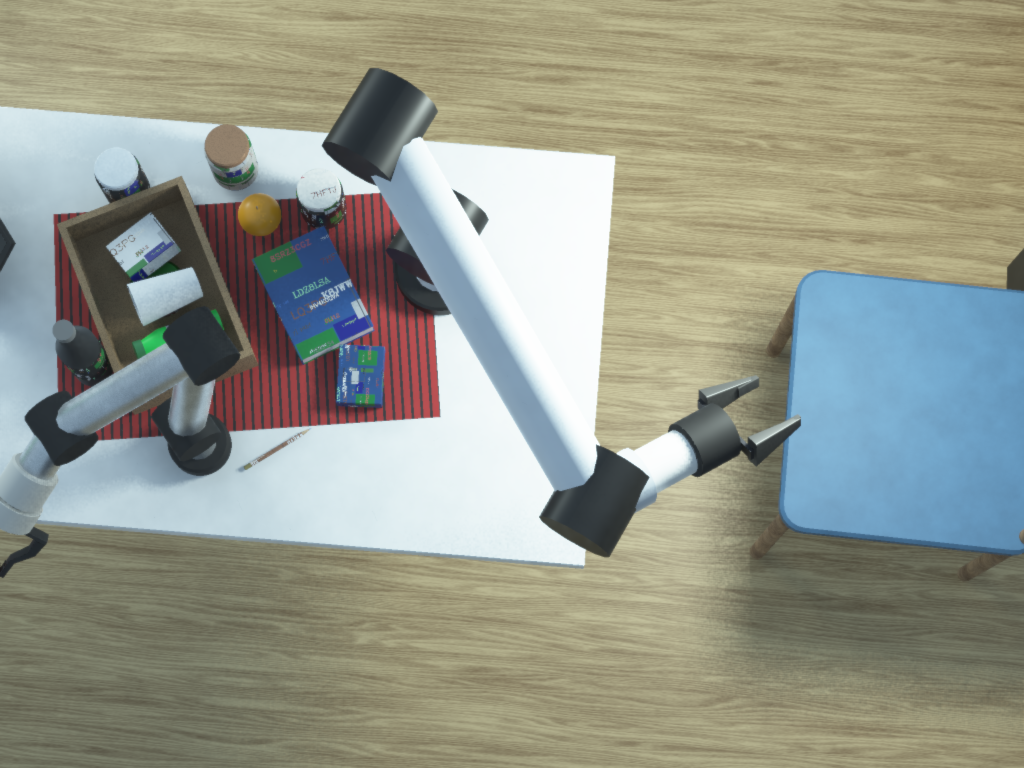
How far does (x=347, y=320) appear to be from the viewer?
10.306ft

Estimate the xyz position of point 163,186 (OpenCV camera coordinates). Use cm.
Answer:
(-52.6, -29.8, 313.8)

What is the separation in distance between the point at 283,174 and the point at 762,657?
126.6 cm

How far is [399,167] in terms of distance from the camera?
263.0 centimetres

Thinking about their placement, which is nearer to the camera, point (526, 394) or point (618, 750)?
point (526, 394)

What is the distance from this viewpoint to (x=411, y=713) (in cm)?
372.7

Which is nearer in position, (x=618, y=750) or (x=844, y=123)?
(x=618, y=750)

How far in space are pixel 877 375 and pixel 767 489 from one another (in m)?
0.489

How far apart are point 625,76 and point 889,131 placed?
515 millimetres

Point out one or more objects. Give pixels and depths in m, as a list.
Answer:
- jar [119, 174]: 3.103 m
- box [360, 376]: 3.124 m

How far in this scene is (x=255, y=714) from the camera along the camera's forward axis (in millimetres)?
3725

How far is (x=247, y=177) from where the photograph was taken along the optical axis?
317.6 centimetres

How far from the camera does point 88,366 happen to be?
9.955ft

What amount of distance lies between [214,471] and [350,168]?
0.635m

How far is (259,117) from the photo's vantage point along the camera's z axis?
13.031ft

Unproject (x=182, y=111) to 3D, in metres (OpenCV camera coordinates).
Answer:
(-0.629, -0.521, 3.973)

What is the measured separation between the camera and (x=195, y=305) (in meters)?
3.172
